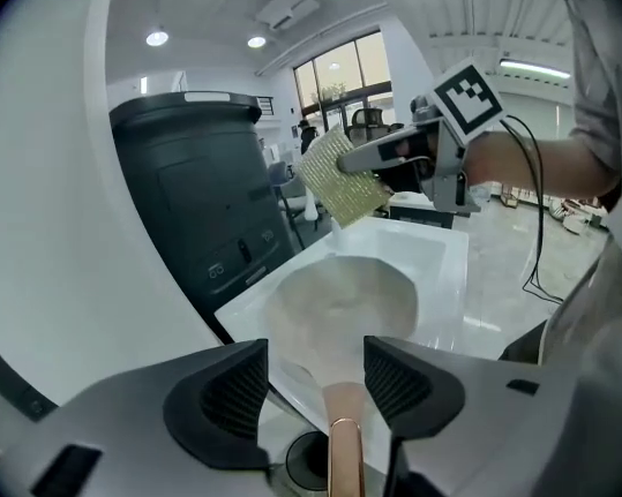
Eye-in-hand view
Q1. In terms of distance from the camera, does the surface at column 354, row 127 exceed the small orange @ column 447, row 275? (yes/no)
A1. I can't spot any small orange.

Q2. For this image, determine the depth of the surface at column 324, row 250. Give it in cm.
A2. about 56.7 centimeters

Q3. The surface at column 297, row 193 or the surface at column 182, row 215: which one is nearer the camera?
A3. the surface at column 182, row 215

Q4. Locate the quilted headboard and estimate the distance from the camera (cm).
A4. I can't see the quilted headboard here.

